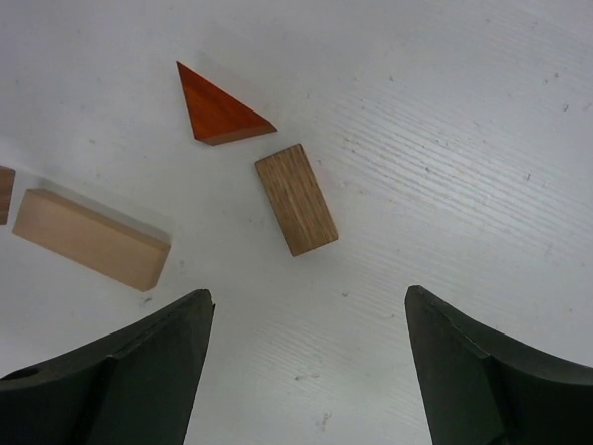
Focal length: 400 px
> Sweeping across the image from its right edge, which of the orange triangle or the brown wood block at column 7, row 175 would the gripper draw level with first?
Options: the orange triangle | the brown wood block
the orange triangle
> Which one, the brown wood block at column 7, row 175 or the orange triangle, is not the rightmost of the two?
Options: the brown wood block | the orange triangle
the brown wood block
